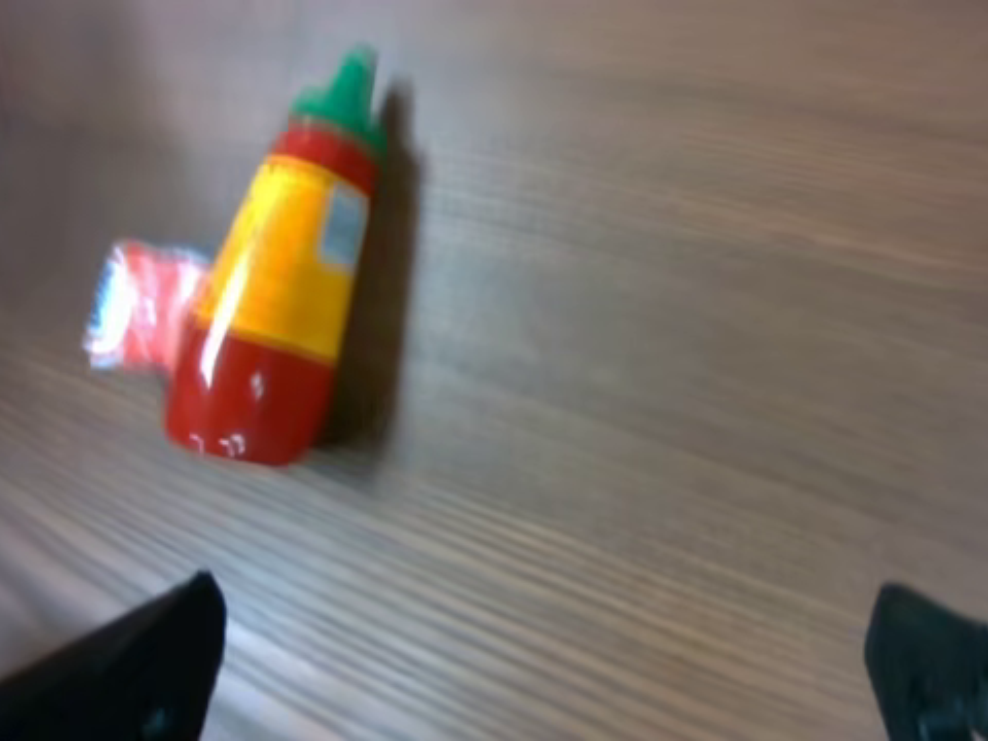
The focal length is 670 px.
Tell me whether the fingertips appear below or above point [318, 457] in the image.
below
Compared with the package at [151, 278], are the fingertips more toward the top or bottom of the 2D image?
bottom
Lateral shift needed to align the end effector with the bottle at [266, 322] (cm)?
left by 10.9 cm
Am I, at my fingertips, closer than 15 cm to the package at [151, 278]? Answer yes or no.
no
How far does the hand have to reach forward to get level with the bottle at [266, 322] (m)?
approx. 0.169 m
